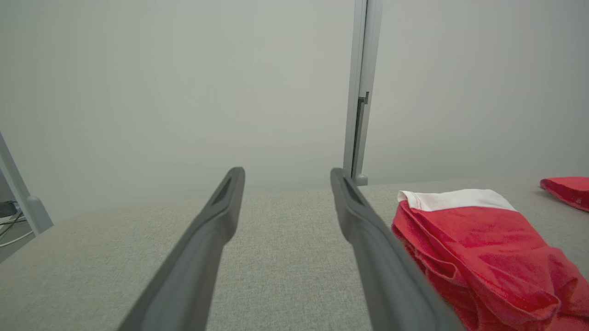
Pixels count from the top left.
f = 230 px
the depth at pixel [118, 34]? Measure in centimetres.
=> Depth: 51.9 cm.
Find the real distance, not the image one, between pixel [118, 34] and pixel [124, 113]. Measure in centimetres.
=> My estimate is 19.4 cm.
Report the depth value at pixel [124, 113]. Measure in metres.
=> Estimated at 0.592 m.
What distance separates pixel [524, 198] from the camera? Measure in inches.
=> 14.6 in.
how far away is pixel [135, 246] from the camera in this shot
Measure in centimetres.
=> Depth: 29.6 cm.
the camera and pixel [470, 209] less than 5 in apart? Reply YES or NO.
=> NO
